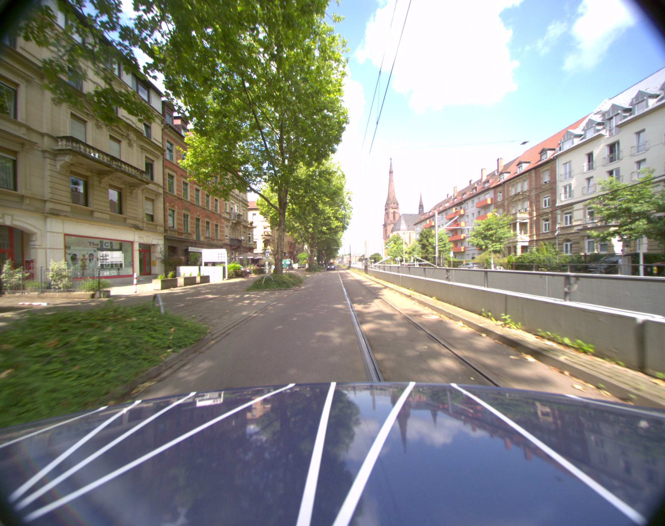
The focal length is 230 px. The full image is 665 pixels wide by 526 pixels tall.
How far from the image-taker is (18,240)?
41.6ft

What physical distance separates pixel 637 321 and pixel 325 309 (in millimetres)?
11842

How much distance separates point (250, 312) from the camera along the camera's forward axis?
8145 millimetres

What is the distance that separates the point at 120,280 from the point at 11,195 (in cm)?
722

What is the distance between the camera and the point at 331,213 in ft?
124

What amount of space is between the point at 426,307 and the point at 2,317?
13.1 metres

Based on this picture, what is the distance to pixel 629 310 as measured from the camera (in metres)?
9.14

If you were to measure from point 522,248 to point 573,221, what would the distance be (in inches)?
327

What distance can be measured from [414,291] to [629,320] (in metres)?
8.11

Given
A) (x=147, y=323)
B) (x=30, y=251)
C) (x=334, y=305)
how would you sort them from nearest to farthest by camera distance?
(x=147, y=323)
(x=334, y=305)
(x=30, y=251)

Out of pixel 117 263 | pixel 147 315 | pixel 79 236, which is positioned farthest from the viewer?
pixel 117 263

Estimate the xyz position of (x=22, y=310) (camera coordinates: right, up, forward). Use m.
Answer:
(-10.73, -1.54, 8.05)

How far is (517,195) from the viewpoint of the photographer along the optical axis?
38.4 m

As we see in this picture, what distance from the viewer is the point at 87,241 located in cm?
1601

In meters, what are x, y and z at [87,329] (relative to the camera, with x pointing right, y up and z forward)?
(-3.81, -0.98, 3.62)

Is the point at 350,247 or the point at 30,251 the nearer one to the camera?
the point at 30,251

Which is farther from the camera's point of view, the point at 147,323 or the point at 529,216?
the point at 529,216

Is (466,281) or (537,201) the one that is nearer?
(466,281)

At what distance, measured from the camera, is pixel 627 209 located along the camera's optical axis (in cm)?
1575

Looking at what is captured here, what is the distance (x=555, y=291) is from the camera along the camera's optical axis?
12.1 m

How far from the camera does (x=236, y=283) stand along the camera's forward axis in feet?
62.3

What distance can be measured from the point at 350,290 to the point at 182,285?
433 inches

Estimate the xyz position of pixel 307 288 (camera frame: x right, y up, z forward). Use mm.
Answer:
(-1724, -1528, 15604)
